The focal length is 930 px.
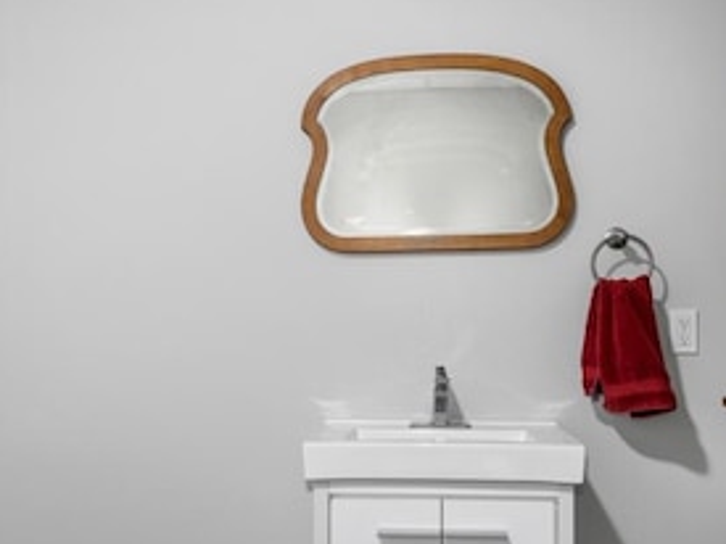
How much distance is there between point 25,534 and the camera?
2.45 metres

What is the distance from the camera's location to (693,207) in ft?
7.75

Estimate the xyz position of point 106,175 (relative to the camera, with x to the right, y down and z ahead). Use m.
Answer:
(-0.68, -0.25, 2.50)

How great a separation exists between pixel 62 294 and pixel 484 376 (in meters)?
1.13

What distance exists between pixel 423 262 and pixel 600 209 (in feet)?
1.53

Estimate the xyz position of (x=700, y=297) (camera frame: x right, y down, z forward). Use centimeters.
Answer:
(85, 7, 235)

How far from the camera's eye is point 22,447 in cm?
246

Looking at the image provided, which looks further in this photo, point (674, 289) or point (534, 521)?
point (674, 289)

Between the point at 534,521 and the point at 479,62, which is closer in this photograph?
the point at 534,521

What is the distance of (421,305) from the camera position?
7.89ft

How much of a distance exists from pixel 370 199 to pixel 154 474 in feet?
3.01

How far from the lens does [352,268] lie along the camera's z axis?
242 cm

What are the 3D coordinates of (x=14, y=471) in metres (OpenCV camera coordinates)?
(-0.93, 0.53, 2.46)

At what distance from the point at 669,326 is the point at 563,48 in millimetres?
753

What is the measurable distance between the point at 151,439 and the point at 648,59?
1.61 meters

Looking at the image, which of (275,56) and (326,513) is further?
(275,56)

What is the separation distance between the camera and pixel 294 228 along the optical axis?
8.01ft

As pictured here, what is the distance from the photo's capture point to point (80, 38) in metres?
2.52

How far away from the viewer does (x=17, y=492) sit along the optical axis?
2458mm

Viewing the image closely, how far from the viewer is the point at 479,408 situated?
93.3 inches

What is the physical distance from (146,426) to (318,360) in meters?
0.49
